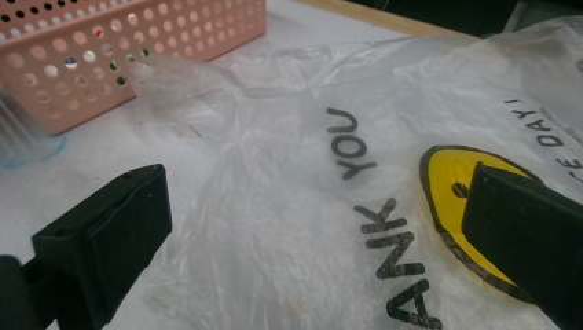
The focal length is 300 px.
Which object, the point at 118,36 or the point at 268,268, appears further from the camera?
the point at 118,36

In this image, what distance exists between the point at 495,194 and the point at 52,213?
0.825ft

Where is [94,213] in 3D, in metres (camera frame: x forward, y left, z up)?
(0.061, 0.040, -0.010)

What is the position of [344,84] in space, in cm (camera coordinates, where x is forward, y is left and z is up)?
(29.4, -5.3, 7.9)

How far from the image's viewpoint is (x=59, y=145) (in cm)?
25.1

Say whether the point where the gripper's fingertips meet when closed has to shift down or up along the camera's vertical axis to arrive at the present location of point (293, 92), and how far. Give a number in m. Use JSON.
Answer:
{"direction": "up", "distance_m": 0.076}

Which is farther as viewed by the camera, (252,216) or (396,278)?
(252,216)

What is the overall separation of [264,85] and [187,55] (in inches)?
3.60

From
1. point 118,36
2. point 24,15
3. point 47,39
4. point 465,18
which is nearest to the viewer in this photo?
point 47,39

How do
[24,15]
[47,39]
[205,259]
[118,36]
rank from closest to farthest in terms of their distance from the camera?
[205,259] < [47,39] < [118,36] < [24,15]

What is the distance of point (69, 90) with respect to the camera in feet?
0.807

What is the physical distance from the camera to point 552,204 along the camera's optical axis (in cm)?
6.5

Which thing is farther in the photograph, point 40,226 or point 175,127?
point 175,127

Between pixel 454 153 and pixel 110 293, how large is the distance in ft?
0.767

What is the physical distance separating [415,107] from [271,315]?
208 millimetres

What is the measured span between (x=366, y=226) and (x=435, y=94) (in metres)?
0.162

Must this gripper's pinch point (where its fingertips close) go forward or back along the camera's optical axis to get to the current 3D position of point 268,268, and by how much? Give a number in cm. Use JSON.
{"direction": "forward", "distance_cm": 6.0}

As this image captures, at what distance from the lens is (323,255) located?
0.176m

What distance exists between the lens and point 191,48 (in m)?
0.315

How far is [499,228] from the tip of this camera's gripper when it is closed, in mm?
58

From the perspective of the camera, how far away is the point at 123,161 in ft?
0.774

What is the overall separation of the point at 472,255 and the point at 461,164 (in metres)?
0.072

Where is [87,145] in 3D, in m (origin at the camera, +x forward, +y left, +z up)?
(0.250, 0.172, 0.017)

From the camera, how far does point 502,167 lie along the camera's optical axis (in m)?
0.216

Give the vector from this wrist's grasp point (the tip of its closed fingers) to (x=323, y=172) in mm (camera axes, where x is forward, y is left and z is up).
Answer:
(107, -15, 1)

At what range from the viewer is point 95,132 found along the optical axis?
0.260 metres

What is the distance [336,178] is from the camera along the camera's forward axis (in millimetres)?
216
